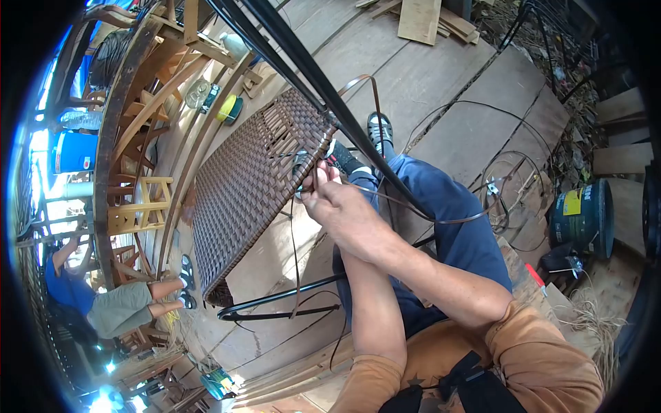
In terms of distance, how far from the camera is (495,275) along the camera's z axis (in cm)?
31.9

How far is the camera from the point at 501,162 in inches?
25.00

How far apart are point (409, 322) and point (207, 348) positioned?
6.587 feet

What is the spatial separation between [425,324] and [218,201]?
0.499 m

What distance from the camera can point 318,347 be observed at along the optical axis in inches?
38.70

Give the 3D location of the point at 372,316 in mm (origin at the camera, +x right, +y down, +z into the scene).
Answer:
(55, 159, 292)

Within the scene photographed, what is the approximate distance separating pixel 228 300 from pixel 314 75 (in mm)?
439

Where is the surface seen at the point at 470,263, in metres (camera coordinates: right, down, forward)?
(0.264, 0.100, 0.349)

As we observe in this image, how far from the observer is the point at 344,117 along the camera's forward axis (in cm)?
15.8

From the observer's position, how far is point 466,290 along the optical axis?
0.202m

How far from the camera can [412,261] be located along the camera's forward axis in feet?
0.671

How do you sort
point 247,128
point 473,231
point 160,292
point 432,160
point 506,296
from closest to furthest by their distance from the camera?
point 506,296, point 473,231, point 247,128, point 432,160, point 160,292

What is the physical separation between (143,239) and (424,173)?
2705mm

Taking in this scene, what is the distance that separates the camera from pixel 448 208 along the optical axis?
39.5cm

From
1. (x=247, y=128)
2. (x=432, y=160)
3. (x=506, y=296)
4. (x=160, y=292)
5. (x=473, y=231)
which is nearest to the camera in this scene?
(x=506, y=296)

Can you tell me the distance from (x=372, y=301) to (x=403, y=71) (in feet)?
2.794

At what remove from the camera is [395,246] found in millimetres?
209

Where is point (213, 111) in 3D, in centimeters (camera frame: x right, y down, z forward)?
(-58.5, -47.9, 79.2)

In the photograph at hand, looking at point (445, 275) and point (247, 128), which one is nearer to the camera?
point (445, 275)

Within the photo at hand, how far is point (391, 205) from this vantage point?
2.510 ft

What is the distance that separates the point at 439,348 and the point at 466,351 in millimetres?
51

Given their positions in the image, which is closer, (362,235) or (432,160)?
(362,235)

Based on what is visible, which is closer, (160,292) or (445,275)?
(445,275)
